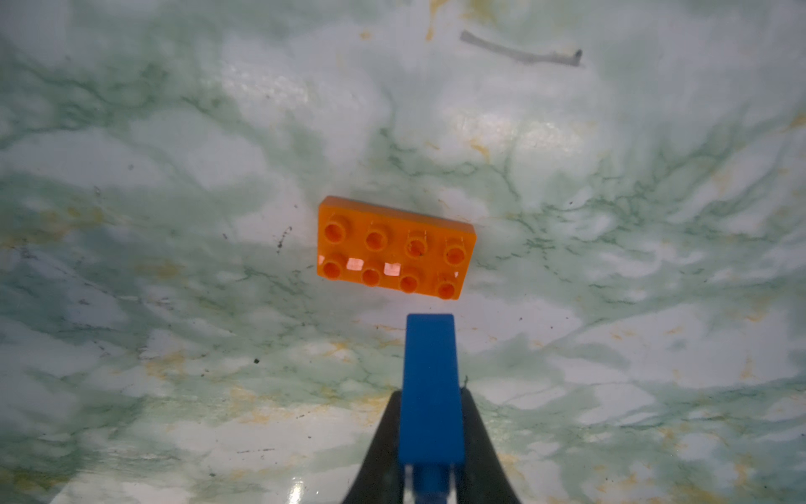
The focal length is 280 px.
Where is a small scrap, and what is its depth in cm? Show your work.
Pixel: (519, 55)
Endpoints: (464, 42), (580, 61)
Apparent size = √((580 - 464)² + (61 - 42)²) = 118 px
True size ≈ 4.0 cm
Distance = focal length × true size / apparent size = 280 × 4.0 / 118 = 9.5 cm
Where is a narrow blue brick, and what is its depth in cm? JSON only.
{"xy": [429, 384], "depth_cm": 7.4}
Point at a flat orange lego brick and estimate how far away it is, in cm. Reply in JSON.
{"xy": [395, 248], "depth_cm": 11.4}
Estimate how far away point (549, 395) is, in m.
0.170
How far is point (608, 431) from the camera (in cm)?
18.7
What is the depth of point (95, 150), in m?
0.107
